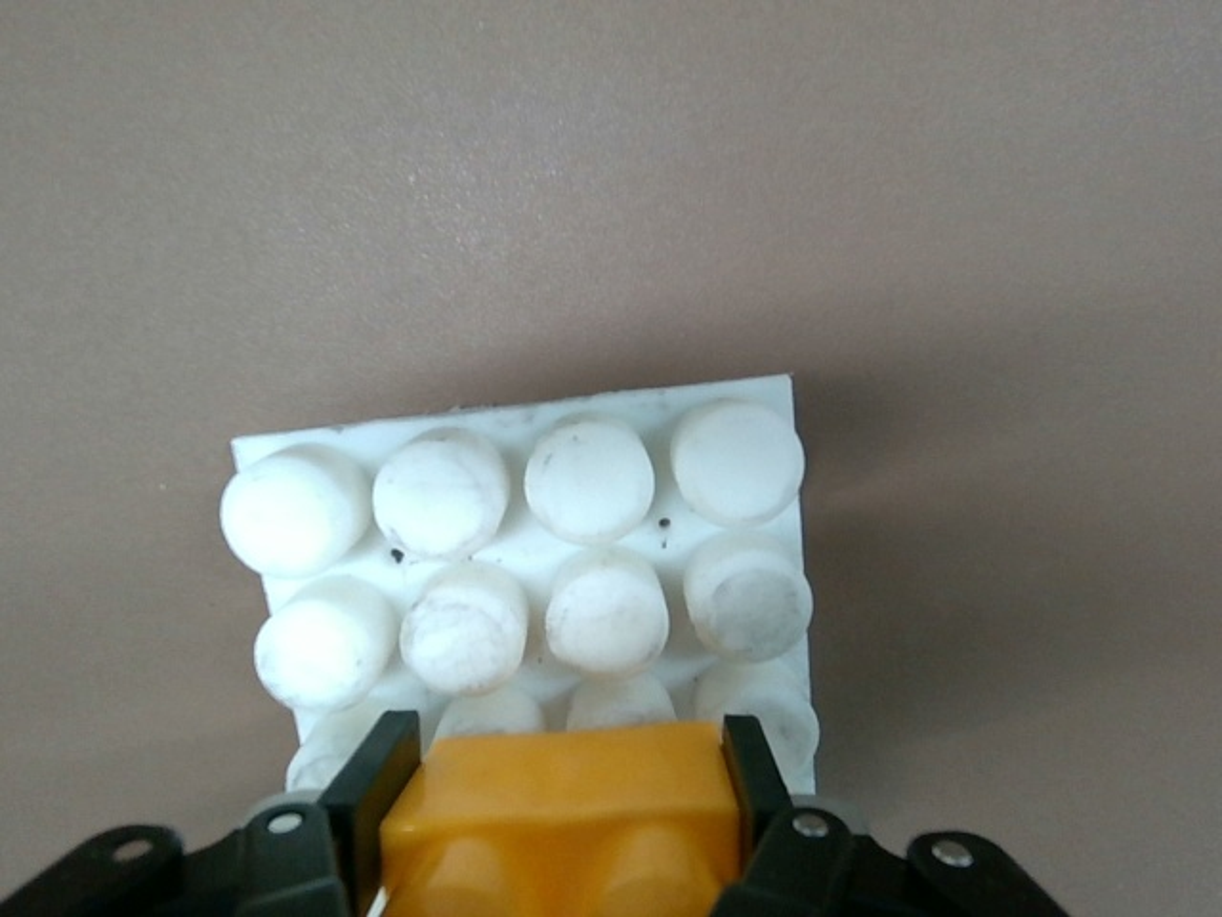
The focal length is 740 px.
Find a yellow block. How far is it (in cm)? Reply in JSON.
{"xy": [608, 822], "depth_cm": 11.6}
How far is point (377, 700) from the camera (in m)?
0.161
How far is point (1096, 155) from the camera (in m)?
0.167
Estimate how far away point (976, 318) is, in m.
0.175
